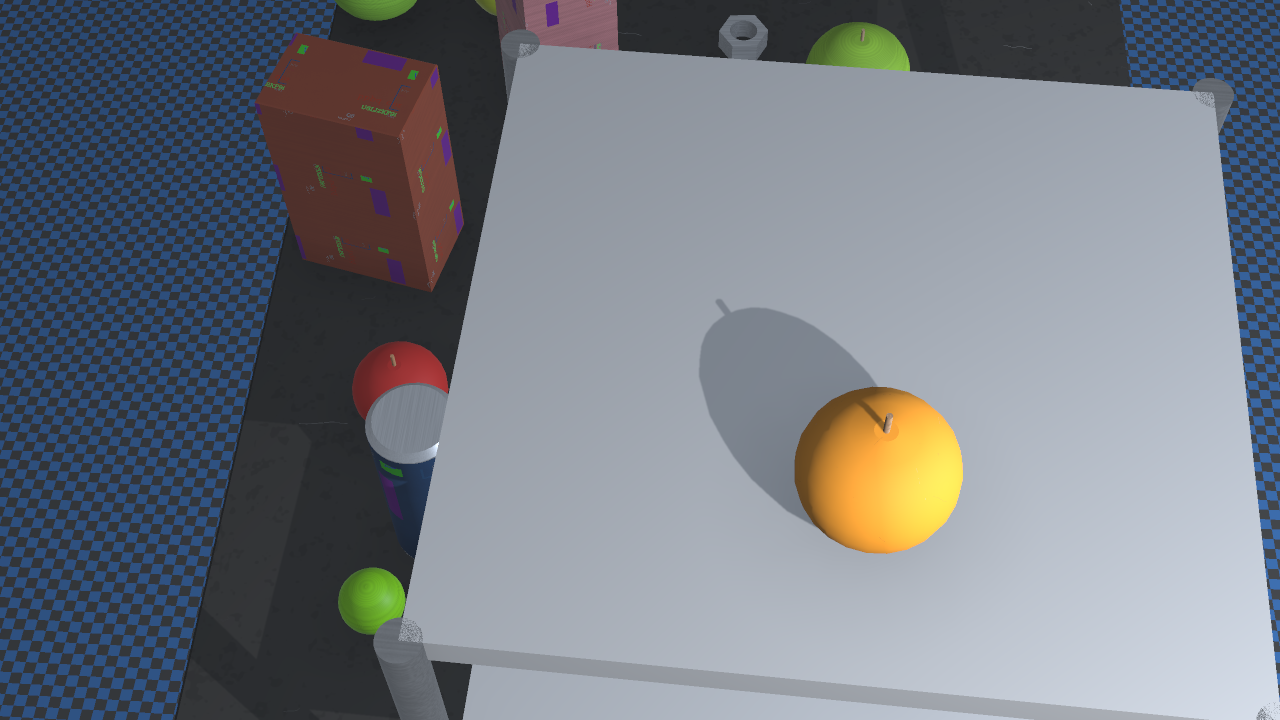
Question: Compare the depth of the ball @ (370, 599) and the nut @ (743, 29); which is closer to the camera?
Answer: the ball

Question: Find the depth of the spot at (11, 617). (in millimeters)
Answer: approx. 1701mm

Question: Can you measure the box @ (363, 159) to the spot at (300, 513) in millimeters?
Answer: approx. 227mm

